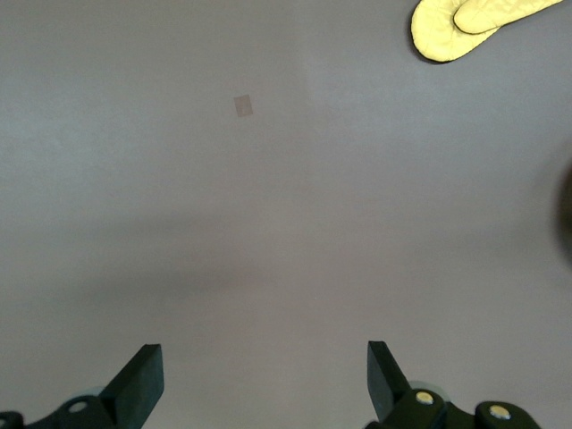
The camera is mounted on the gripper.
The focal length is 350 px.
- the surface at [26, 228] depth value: 55.4 centimeters
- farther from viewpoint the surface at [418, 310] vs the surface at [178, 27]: the surface at [418, 310]
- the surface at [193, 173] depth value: 54.1 centimeters
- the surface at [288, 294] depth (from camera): 58.1 centimeters
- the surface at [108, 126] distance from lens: 52.6 centimeters
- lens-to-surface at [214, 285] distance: 57.6 centimeters
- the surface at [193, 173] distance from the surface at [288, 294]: 25.0 centimeters
